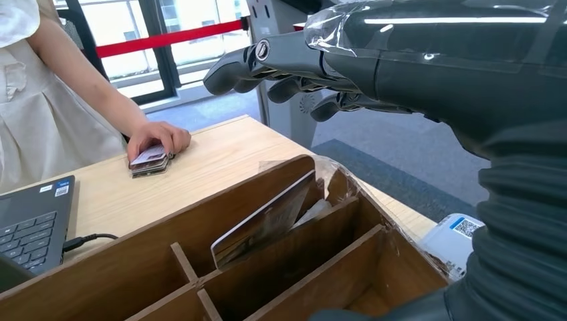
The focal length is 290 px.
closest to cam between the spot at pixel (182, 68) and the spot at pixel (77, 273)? the spot at pixel (77, 273)
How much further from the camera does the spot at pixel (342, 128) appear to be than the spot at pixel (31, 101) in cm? about 163.3 cm
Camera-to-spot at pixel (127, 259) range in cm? about 13.2 cm
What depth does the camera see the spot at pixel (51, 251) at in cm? about 30.6 cm
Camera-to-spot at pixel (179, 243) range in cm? about 14.5 cm
